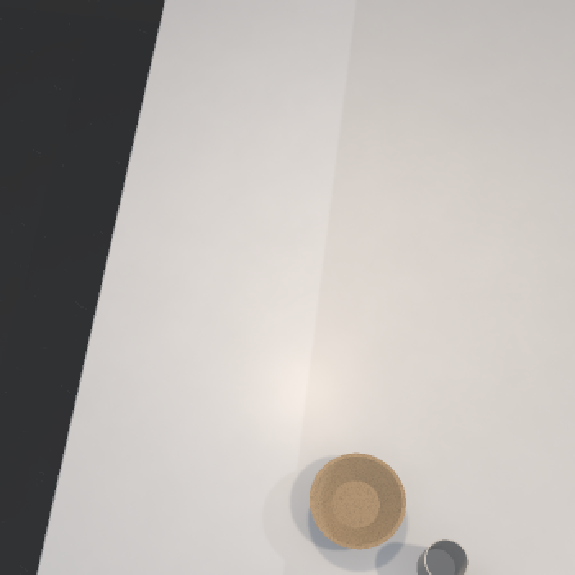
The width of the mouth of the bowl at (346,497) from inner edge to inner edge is 0.098m.
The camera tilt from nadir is 25°.
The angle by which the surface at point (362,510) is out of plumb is 90°.
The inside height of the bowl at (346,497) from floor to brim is 0.022m.
